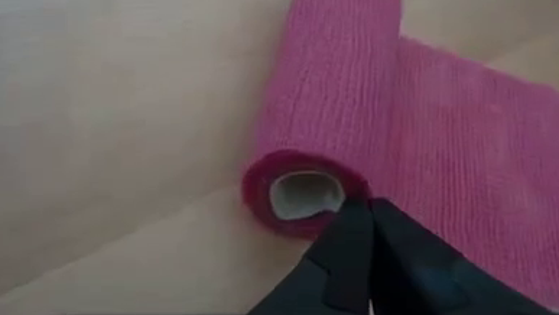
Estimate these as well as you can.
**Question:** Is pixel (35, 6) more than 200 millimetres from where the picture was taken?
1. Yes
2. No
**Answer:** 2

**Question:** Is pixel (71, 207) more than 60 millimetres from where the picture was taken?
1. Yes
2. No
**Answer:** 1

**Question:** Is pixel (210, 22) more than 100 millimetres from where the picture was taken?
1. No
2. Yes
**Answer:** 2

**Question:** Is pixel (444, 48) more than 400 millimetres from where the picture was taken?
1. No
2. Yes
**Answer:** 1

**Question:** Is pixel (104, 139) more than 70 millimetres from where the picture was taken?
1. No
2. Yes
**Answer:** 2

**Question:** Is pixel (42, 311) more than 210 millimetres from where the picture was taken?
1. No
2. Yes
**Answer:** 1

